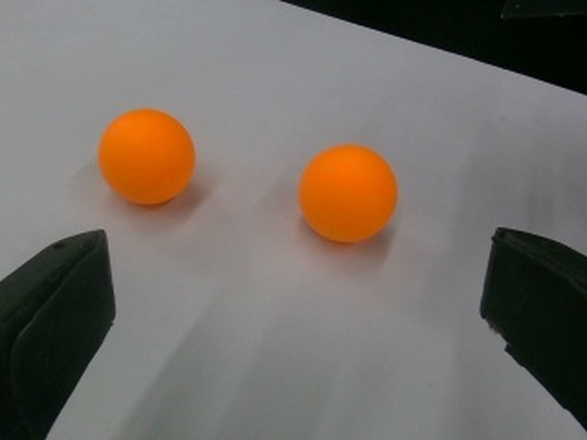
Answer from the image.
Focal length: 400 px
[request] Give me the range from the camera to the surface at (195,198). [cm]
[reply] The camera is 18.0 cm from the surface at (195,198).
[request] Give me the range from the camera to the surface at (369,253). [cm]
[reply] The camera is 17.7 cm from the surface at (369,253).
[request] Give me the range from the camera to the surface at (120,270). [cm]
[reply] The camera is 14.7 cm from the surface at (120,270).
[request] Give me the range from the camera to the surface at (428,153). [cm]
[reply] The camera is 24.1 cm from the surface at (428,153).
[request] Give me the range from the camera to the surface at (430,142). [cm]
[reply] The camera is 25.0 cm from the surface at (430,142).
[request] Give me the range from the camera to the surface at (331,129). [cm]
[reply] The camera is 24.0 cm from the surface at (331,129).
